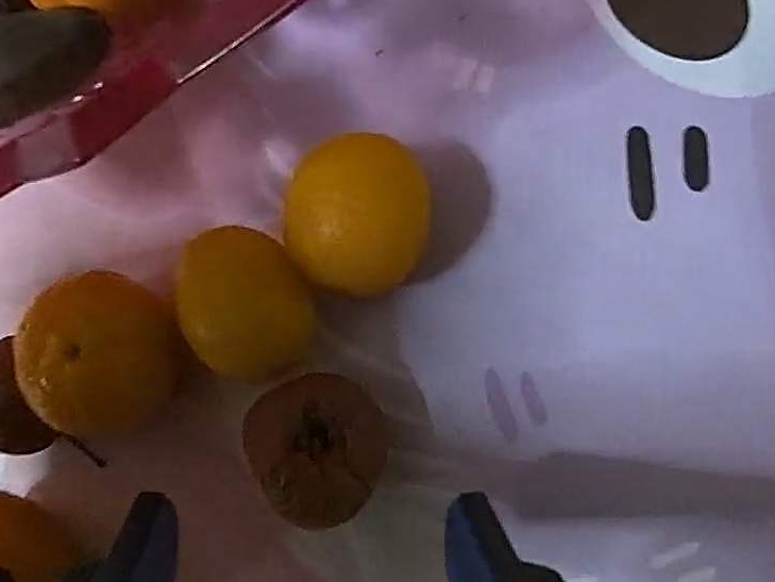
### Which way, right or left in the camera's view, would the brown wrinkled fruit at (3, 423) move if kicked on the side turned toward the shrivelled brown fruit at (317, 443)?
left

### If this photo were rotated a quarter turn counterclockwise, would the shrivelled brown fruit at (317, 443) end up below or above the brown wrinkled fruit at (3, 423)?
above

